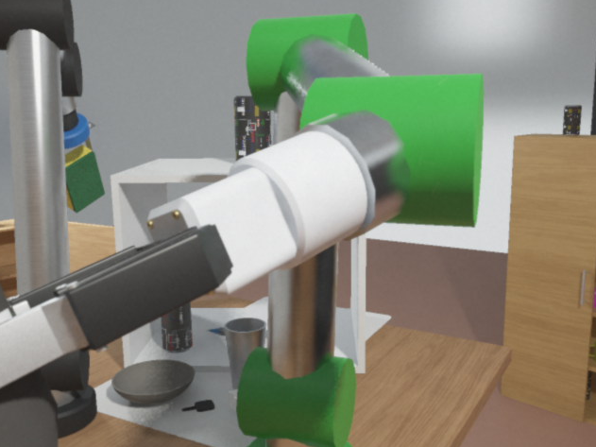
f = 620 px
How far does the camera sit from the cup at [243, 342]? Reply in plain English.
Answer:
93.4cm from the camera.
How far does the camera sit from the bowl at [153, 381]? Reply in plain English.
Answer:
98.8cm from the camera.
How far does the camera sit from the key at [201, 406]? Reply in plain English.
Answer:
90.7cm from the camera.
How far does the camera sit from the sponge at [82, 179]? Reply in plain English.
Answer:
119.2cm from the camera.
How far does the camera sit from point [349, 427]? Reply in plain English.
Answer:
72.1cm from the camera.
How far does the camera sit from point [54, 136]? Reply in plain English.
Answer:
85.6cm from the camera.
How far away does point [47, 8] sit from the point where this was shot? Reply in plain English.
Answer:
Around 83.9cm.
Next, the distance between the key at [201, 406] and the sponge at [82, 179]. Reply in plain English.
Answer:
Approximately 53.2cm.
